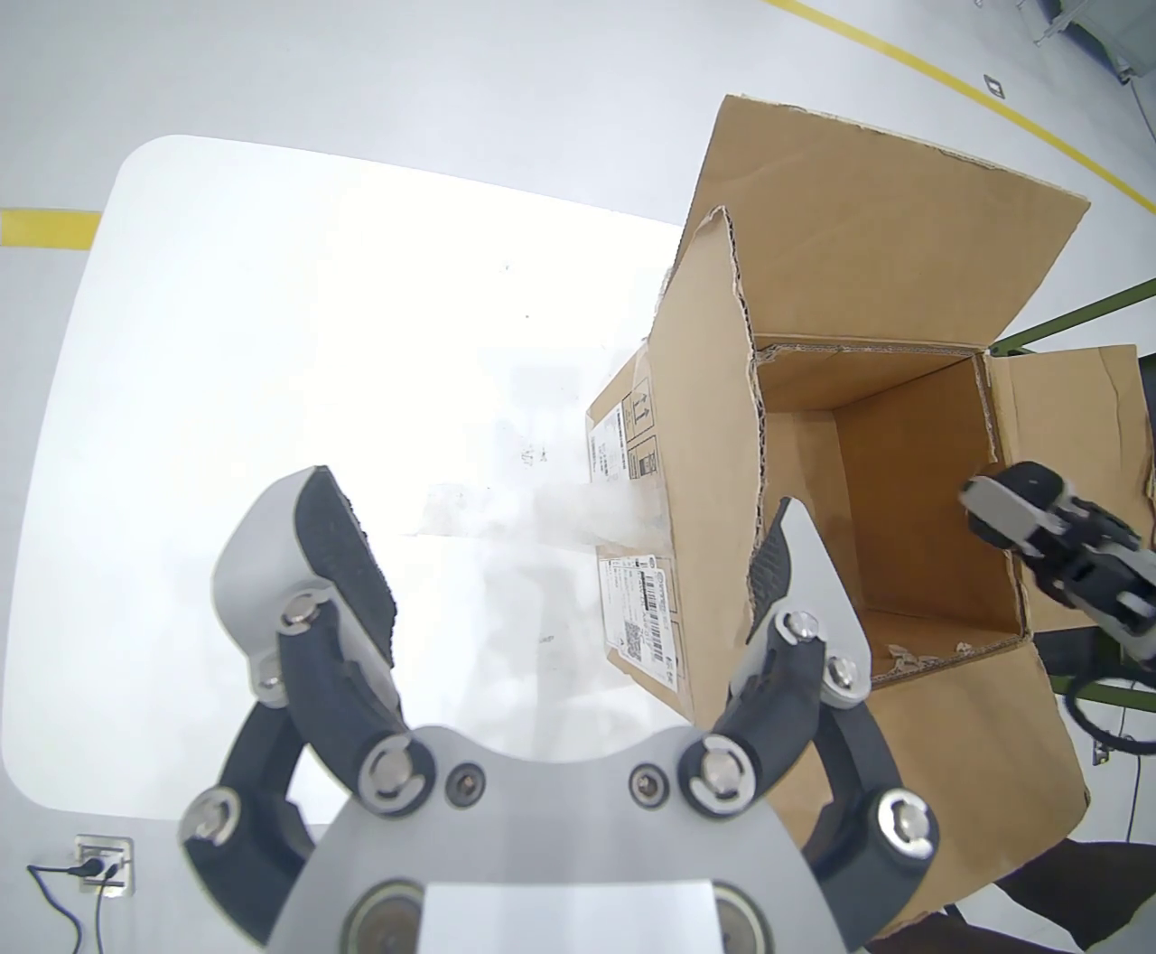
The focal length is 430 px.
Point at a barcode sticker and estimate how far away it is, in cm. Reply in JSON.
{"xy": [636, 604], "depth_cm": 29.6}
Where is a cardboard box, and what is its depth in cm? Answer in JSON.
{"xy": [849, 269], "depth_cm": 25.7}
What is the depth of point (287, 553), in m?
0.082
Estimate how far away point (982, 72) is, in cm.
71.6
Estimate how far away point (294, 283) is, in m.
0.377
